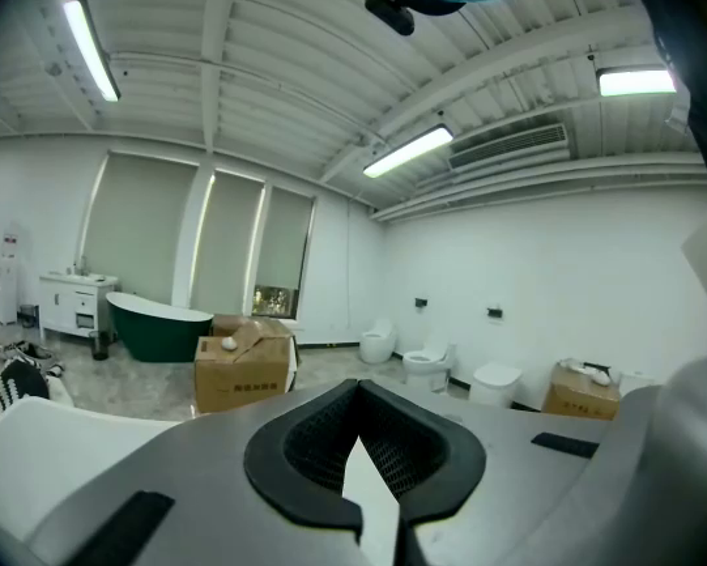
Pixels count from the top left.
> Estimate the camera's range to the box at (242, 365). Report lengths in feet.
4.2ft
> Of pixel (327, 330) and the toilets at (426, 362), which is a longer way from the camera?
pixel (327, 330)
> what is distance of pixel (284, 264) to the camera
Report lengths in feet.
9.4ft
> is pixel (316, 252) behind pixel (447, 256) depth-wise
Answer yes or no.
yes
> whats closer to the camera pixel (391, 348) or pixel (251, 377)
pixel (251, 377)
